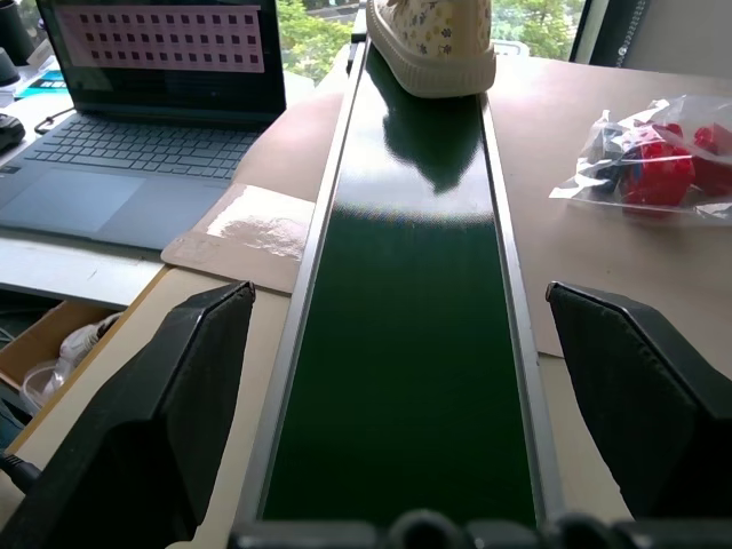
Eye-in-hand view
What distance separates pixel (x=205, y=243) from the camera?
0.289 m
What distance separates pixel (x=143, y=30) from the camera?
0.540 m
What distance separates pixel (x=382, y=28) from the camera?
0.328 m
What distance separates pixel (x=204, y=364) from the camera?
0.071 m
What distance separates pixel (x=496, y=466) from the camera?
0.131 m
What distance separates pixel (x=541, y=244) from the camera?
0.295 m
